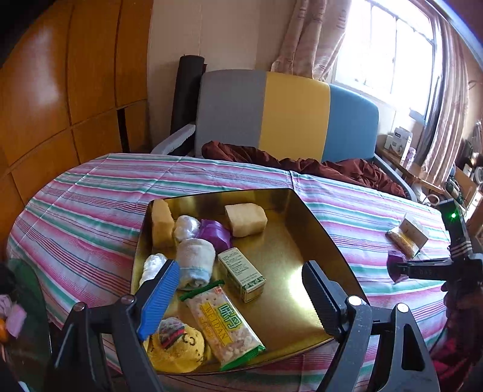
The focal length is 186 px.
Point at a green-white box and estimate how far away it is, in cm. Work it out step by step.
Location: (241, 273)
Endpoints: (230, 280), (253, 266)
Apparent size = √((253 - 230)² + (280 - 266)²) = 27 px
Physical size ≈ 3.5 cm
Depth = focal length · physical size / apparent size = 186 · 3.5 / 27 = 24.1 cm
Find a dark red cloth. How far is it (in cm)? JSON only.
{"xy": [302, 164], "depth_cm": 56.3}
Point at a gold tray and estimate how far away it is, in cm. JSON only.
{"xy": [286, 259], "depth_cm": 28.9}
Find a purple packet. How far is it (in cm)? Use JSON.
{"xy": [212, 235], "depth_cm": 27.7}
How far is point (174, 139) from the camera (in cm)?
77.8
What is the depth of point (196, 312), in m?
0.190
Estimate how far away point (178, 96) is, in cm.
97.2
